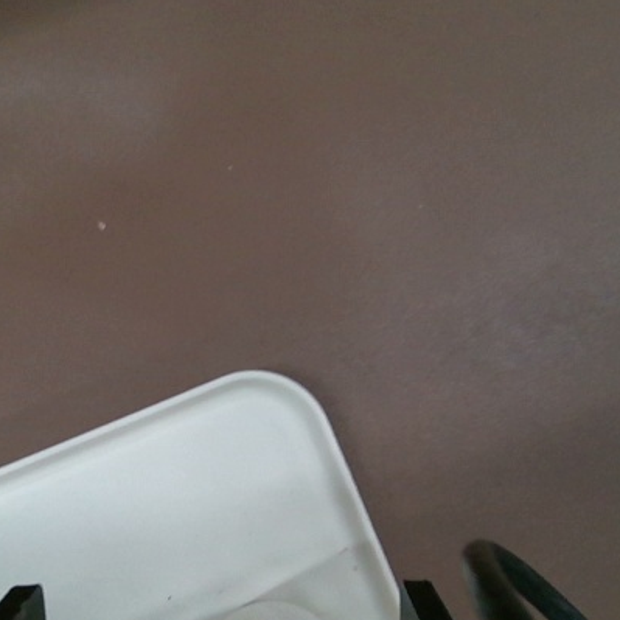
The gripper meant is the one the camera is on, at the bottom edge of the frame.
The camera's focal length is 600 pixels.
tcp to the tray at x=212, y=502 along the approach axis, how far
9.0 centimeters.
